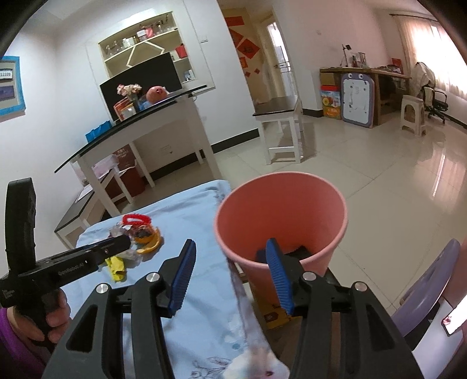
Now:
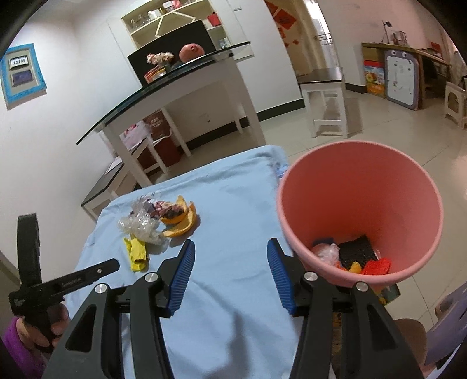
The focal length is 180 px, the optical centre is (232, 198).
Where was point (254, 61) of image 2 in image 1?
[215, 93]
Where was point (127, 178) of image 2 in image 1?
[96, 207]
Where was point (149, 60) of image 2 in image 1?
[119, 92]
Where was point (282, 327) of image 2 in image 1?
[221, 303]
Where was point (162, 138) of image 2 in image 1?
[128, 168]
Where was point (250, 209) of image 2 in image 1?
[199, 230]
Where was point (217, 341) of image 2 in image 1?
[179, 319]
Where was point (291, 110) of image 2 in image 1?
[248, 139]
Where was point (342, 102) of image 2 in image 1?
[294, 130]
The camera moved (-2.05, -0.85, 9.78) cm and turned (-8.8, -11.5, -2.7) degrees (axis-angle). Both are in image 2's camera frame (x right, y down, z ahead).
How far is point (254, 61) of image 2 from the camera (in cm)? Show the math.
Match in image 1: (215, 93)
Lens distortion: too large to triangulate
Depth ≈ 145.6 cm
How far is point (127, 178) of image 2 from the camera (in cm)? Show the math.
Match in image 1: (96, 207)
Lens distortion: too large to triangulate
Depth ≈ 157.0 cm
